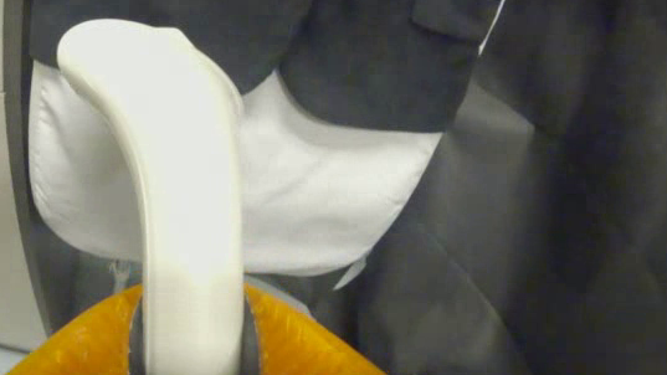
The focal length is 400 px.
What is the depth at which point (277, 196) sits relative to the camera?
334mm

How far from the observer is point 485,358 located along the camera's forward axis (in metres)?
0.943

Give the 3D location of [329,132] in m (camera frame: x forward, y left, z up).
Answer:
(0.321, 0.002, 0.050)

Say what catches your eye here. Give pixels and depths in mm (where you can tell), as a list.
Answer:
- white torso form (326,186): 347 mm
- white garment steamer (175,199)

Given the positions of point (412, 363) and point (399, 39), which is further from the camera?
point (412, 363)

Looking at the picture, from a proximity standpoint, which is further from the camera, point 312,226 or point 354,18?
point 312,226

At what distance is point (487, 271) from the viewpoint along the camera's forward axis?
3.184 feet

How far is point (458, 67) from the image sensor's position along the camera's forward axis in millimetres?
329

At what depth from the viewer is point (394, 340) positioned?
1.205 metres

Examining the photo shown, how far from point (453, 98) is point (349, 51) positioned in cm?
12.5

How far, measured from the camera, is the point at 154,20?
209 millimetres

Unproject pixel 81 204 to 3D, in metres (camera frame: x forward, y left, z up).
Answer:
(0.271, 0.195, -0.021)

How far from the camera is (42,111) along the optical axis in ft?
0.699

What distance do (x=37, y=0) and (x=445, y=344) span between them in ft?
4.031

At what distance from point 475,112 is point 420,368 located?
850mm

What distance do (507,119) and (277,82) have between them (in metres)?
0.796

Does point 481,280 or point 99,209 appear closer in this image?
point 99,209

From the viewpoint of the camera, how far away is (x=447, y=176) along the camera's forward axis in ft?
3.435
